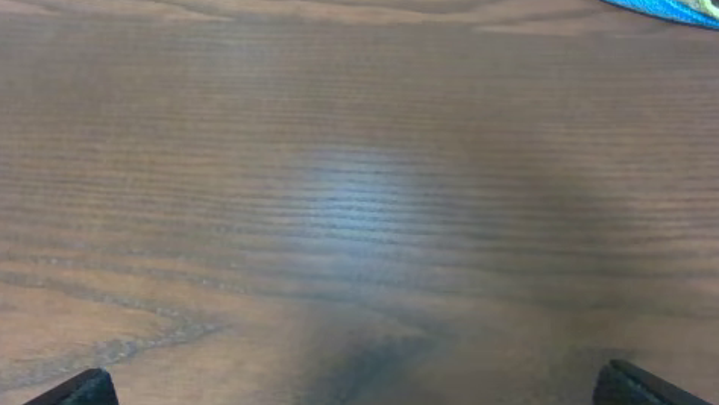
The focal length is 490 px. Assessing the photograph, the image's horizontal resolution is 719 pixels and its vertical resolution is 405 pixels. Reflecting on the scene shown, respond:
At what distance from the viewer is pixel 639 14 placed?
294mm

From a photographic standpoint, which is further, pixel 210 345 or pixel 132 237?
pixel 132 237

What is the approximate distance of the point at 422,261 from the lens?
0.208 m

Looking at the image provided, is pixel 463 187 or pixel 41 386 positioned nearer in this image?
pixel 41 386

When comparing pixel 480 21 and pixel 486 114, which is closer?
pixel 486 114

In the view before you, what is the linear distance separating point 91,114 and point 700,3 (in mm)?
329

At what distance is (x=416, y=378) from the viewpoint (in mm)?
182

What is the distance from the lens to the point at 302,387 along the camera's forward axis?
0.588 feet

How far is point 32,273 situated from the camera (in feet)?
0.658

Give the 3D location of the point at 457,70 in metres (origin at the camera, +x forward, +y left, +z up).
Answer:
(0.268, -0.052, 0.070)

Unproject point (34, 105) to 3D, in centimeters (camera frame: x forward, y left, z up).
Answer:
(24.9, 16.8, 5.0)

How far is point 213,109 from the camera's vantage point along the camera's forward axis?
0.249m

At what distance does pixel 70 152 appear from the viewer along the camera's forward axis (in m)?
0.234

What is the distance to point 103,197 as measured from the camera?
221mm

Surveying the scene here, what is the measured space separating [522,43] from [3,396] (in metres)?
0.294

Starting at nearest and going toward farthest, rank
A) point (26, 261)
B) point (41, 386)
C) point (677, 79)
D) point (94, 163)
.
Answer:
point (41, 386) → point (26, 261) → point (94, 163) → point (677, 79)

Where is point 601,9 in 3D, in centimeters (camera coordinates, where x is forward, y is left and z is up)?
(29.6, -14.2, 11.3)

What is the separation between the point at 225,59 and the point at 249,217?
0.334ft

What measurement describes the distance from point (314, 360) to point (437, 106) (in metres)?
0.140

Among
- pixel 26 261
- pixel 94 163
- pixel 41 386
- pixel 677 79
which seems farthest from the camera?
pixel 677 79

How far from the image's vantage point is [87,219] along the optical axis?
0.215m

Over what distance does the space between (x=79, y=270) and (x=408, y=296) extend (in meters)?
0.138
